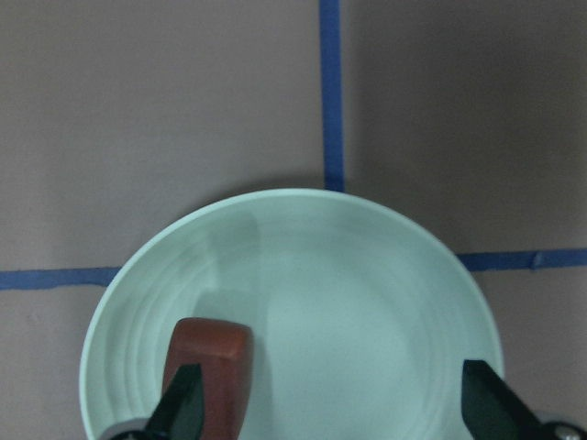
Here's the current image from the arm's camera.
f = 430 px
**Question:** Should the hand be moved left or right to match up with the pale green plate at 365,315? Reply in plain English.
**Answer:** Relative to the gripper, the pale green plate at 365,315 is on the right.

